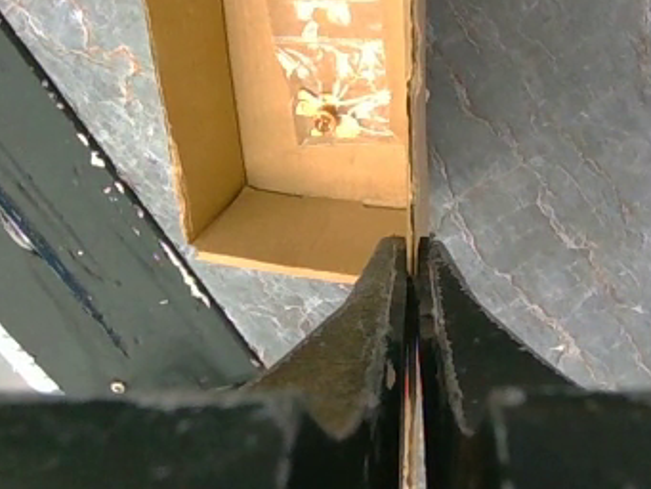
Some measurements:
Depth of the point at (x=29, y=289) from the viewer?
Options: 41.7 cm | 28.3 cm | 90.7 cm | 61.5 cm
41.7 cm
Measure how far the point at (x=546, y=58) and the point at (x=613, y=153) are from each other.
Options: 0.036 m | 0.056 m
0.056 m
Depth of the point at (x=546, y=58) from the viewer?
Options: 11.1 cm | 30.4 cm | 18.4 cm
30.4 cm
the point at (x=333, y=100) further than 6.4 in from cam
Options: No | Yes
Yes
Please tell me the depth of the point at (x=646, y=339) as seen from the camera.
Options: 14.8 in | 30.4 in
14.8 in
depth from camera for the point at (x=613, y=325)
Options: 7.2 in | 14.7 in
14.7 in
